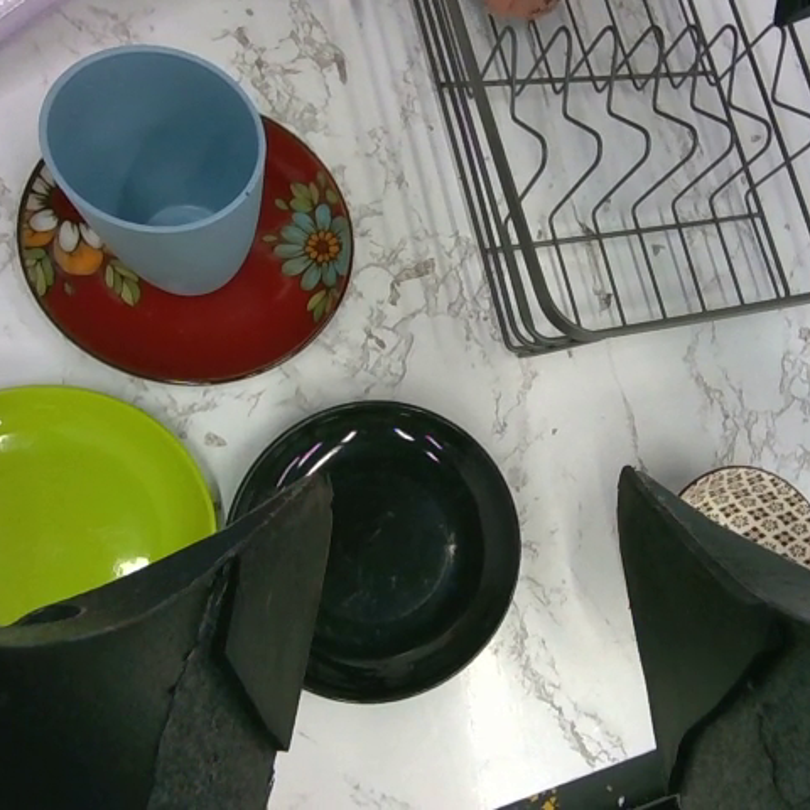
Question: What's the range from the camera to the light-blue cup? I need it in mm. A rough figure will do. Reply in plain English.
Answer: That's 294 millimeters.

Question: Work out how far the gripper fingertips are from the beige patterned bowl at (750, 502). I need it in mm. A rough figure will do. Reply in plain English.
Answer: Around 258 millimeters, I'd say.

Question: Work out how far the lime-green plate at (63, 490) is from the camera's viewpoint. I need it in mm. A rough figure will do. Reply in plain English.
Answer: About 309 millimeters from the camera.

